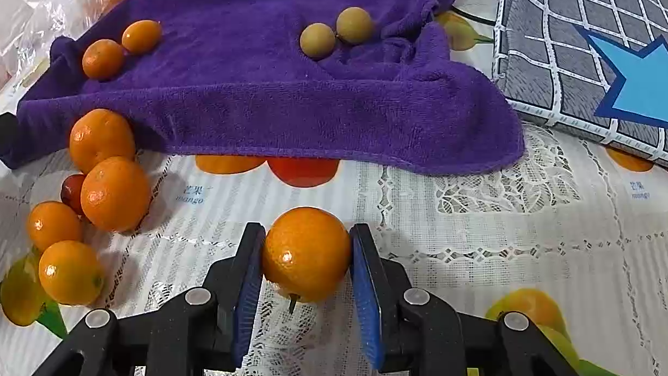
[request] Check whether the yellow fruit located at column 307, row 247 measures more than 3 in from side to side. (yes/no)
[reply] no
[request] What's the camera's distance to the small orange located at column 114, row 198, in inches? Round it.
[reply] 6
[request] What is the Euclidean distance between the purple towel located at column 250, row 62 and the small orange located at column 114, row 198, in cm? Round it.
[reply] 14
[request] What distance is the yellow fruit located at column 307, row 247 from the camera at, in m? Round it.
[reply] 0.10
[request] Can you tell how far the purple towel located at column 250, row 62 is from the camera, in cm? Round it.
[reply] 24
